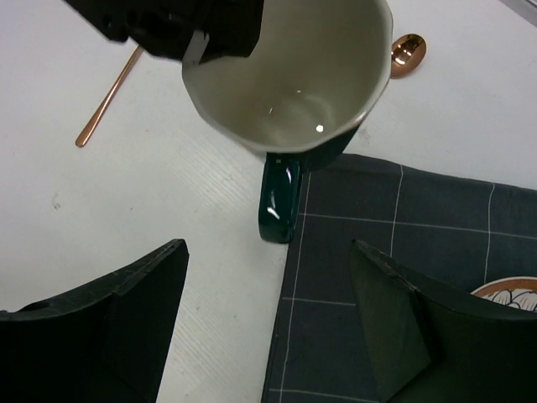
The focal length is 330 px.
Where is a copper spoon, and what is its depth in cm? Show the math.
Pixel: (409, 52)
Endpoints: (408, 34), (408, 73)
Apparent size = 73 − 34 = 39 px
Actual size ≈ 4.3 cm
Depth = focal length × actual size / apparent size = 330 × 4.3 / 39 = 36.4 cm
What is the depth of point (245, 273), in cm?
34.6
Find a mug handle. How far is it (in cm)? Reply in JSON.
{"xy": [278, 197], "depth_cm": 13.0}
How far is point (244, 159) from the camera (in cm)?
37.2
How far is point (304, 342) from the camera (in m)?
0.327
